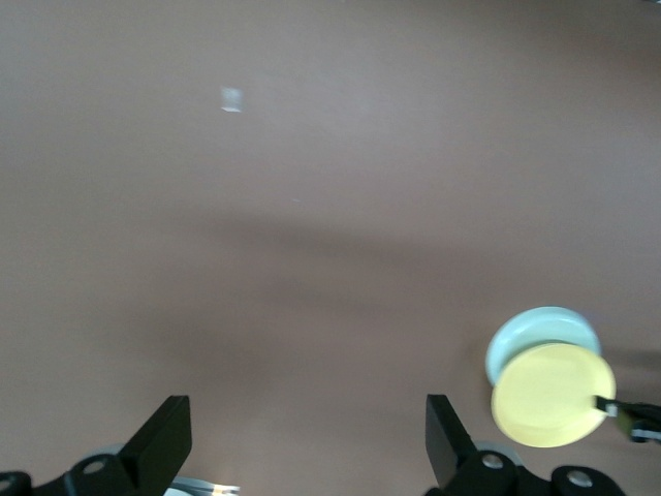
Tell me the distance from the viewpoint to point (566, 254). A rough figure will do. 614mm
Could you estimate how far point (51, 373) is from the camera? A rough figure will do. 647mm
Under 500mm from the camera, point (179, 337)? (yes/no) No
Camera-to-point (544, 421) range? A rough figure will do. 652mm
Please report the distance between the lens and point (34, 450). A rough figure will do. 681mm
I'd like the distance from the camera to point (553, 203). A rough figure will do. 594mm
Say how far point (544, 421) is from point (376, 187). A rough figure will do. 473mm
